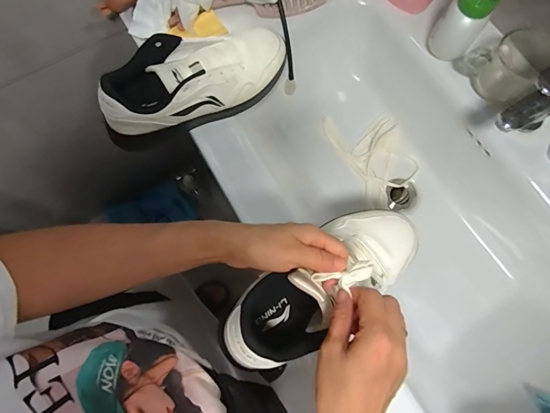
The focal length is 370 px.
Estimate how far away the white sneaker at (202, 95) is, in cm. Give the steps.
Opposite edges: (100, 111), (284, 42)
Physical size across the view: about 27.2 cm
Size in pixels = sqrt((284 - 100)^2 + (111 - 42)^2) = 197 px
Depth = focal length * physical size / size in pixels = 370 * 27.2 / 197 = 51.1 cm
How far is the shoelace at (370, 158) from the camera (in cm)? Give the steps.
Opposite edges: (327, 117), (387, 207)
Physical size across the view: about 19.3 cm
Size in pixels = sqrt((387 - 327)^2 + (207 - 117)^2) = 108 px
Depth = focal length * physical size / size in pixels = 370 * 19.3 / 108 = 66.1 cm
